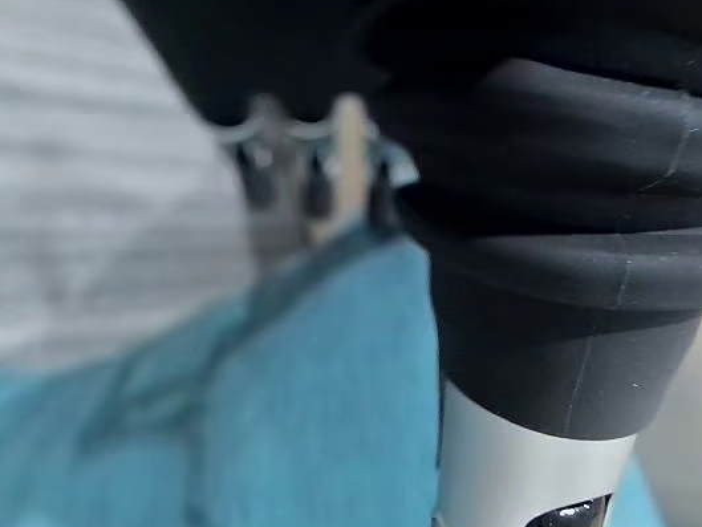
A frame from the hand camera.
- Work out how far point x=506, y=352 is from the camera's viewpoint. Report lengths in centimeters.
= 6.8
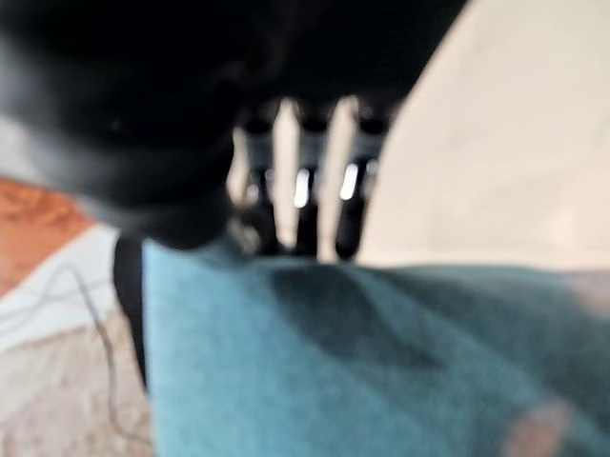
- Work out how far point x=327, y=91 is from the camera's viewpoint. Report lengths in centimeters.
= 7.1
